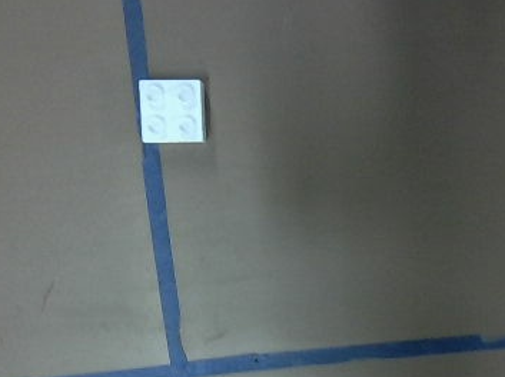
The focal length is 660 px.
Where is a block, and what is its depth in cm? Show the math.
Position in the image: (172, 104)
Endpoints: (140, 111), (203, 111)
Span in the image = 203 - 140 = 63 px
True span ~ 3.3 cm
Depth = focal length * true span / span in the image = 660 * 3.3 / 63 = 34.6 cm
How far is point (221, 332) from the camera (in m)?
0.39
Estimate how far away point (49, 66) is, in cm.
35.9
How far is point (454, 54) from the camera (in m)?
0.36
